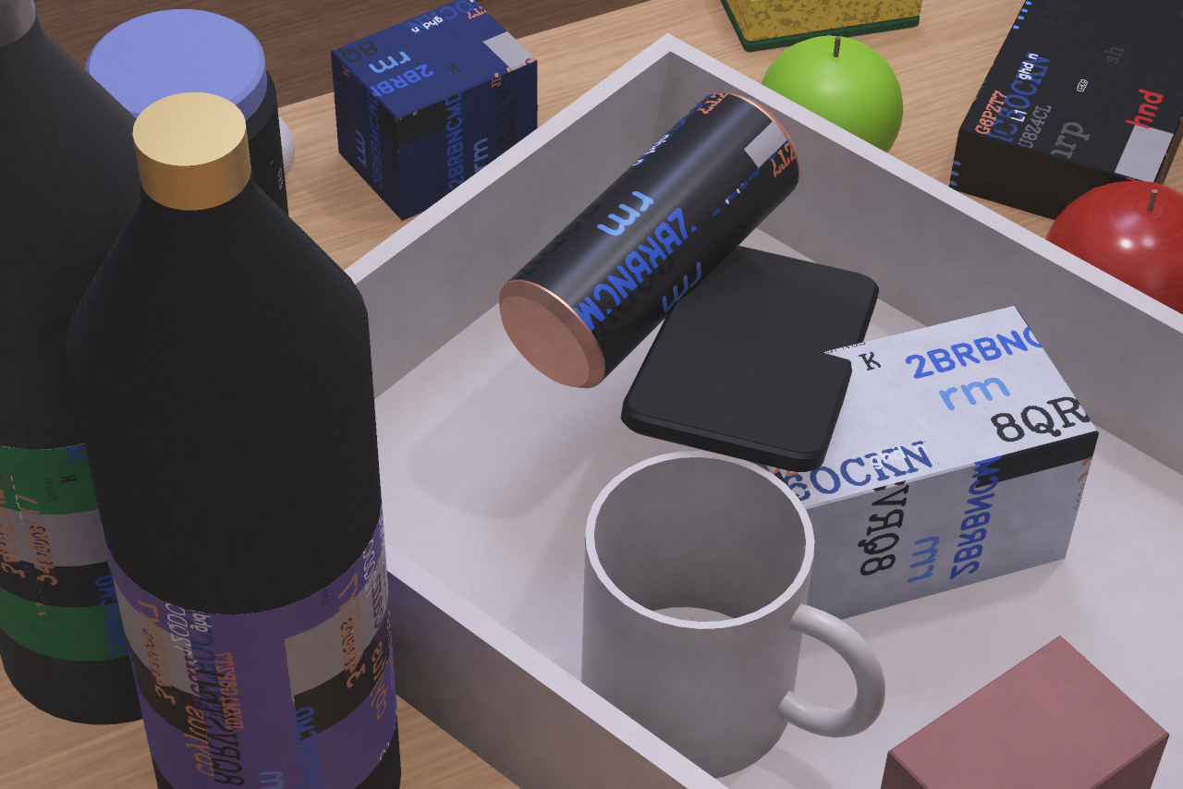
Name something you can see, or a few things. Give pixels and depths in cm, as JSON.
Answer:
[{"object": "can", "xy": [649, 239], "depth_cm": 89.5}, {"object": "bottle", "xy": [237, 474], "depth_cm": 65.8}]

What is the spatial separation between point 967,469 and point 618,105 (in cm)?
25.1

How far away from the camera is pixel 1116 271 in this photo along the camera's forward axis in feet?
3.11

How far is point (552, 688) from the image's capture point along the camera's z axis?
786 mm

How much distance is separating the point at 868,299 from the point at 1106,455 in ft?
0.40

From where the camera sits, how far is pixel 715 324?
898mm

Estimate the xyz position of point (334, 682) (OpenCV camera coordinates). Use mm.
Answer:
(-83, 93, 748)

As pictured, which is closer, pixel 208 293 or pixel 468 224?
pixel 208 293

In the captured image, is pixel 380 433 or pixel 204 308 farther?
pixel 380 433

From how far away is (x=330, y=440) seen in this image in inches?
26.39

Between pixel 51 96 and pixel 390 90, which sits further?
pixel 390 90

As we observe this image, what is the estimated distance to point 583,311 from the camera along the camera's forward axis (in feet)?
2.87

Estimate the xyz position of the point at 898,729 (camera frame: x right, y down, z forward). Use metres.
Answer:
(0.115, 0.125, 0.864)

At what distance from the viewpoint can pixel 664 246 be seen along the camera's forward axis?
2.942 ft

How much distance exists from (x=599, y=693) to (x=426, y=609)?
7.3 cm

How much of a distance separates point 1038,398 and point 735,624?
17.1 cm

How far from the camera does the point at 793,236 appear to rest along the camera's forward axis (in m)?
1.03

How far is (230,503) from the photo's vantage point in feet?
2.19
